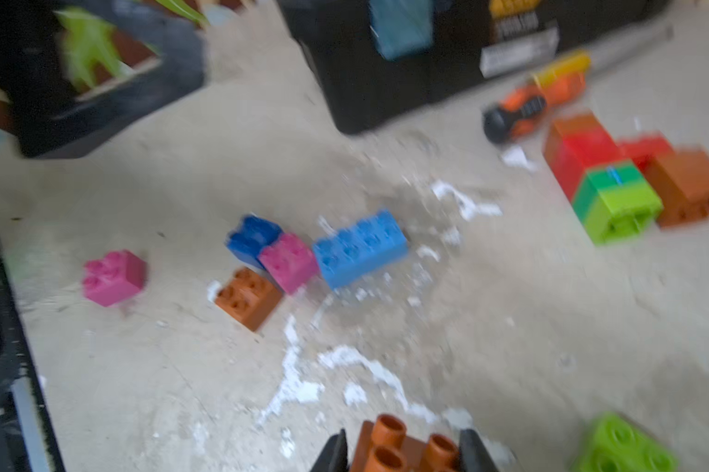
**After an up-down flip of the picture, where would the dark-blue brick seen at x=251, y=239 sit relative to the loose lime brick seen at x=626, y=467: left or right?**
left

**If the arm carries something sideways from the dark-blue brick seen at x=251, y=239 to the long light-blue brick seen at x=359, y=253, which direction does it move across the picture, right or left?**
right

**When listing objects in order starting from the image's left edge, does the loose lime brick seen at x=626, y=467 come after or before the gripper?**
after

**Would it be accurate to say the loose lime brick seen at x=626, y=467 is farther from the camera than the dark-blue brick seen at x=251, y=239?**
no

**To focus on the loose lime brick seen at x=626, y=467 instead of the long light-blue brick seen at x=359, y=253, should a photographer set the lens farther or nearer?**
nearer

